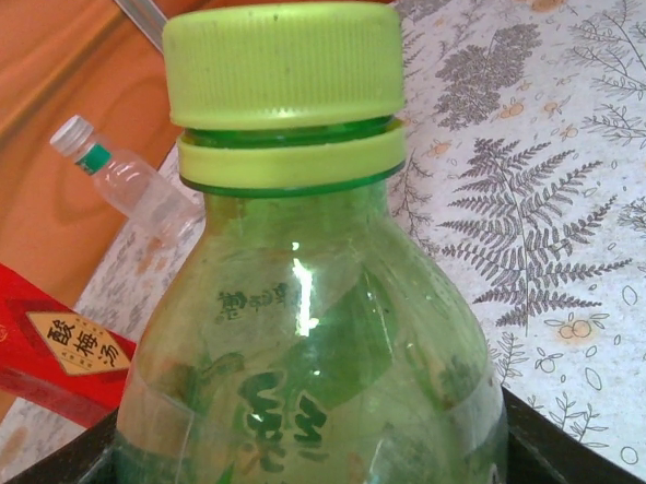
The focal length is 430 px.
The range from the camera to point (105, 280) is 54.3 centimetres.
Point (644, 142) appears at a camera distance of 24.6 centimetres.
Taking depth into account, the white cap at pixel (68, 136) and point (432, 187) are 34.1 centimetres apart.
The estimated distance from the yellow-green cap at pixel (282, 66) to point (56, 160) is 67.9 centimetres.
